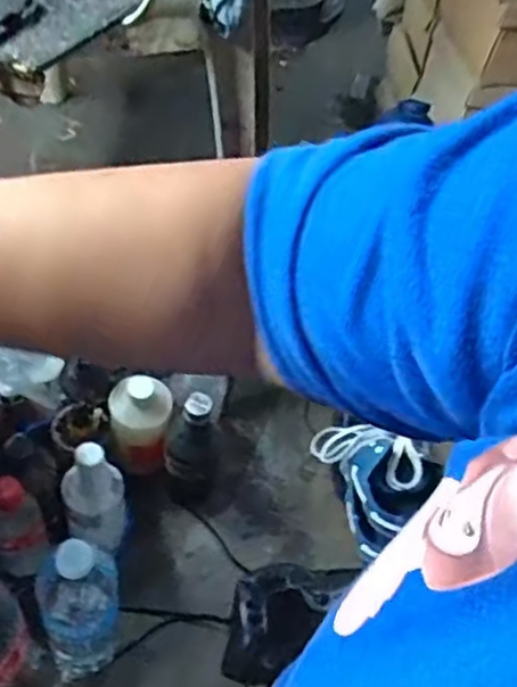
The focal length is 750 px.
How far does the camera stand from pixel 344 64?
1.551 meters

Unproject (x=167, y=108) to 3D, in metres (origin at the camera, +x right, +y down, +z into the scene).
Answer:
(-0.191, -0.478, 1.542)

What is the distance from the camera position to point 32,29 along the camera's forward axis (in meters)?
0.816

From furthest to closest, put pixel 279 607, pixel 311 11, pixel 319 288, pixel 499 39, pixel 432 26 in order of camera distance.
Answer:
pixel 311 11 > pixel 432 26 > pixel 499 39 > pixel 279 607 > pixel 319 288

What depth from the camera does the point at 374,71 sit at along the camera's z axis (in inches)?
59.92

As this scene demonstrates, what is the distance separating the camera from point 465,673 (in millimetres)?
180

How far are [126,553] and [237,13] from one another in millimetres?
671

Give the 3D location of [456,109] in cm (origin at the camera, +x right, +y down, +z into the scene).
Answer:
(27.7, -33.4, 113.1)

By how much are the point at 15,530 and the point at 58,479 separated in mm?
77

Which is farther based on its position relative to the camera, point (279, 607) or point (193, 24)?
point (193, 24)

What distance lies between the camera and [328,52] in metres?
1.585

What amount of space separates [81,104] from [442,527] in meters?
1.398

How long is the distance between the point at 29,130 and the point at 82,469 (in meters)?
0.736

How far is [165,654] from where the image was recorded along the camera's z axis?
827 mm

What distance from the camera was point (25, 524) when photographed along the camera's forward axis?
30.39 inches

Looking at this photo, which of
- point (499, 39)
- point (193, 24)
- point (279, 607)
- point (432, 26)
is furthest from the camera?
point (432, 26)

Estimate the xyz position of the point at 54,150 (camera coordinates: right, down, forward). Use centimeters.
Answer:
(-36.5, -33.9, 130.8)

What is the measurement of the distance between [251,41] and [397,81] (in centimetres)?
44.5

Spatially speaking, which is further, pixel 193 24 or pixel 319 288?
pixel 193 24

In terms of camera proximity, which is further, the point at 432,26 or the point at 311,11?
the point at 311,11

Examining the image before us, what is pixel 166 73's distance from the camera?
4.858 ft

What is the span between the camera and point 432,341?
0.229m

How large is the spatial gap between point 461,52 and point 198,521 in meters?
0.724
